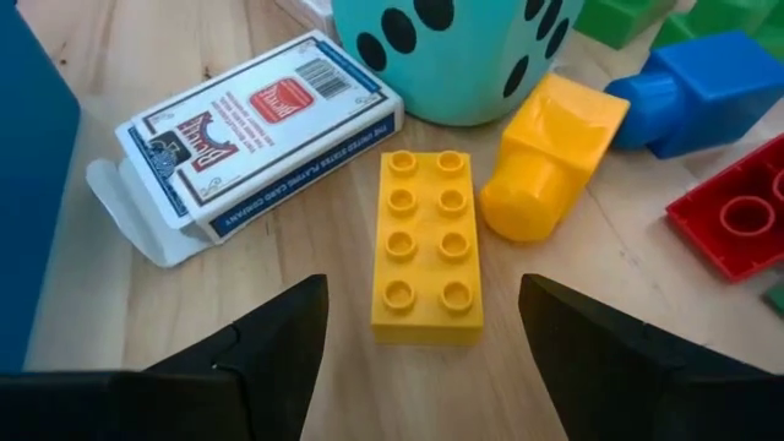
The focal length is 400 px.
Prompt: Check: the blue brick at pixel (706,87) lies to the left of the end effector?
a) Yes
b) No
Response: b

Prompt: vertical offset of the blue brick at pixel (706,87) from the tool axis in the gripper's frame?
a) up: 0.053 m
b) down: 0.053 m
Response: a

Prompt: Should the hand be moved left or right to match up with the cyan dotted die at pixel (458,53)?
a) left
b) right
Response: b

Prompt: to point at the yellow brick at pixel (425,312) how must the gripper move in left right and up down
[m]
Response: left: 0.001 m, then down: 0.006 m

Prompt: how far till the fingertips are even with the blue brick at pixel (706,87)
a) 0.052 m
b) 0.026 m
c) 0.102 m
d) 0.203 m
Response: a

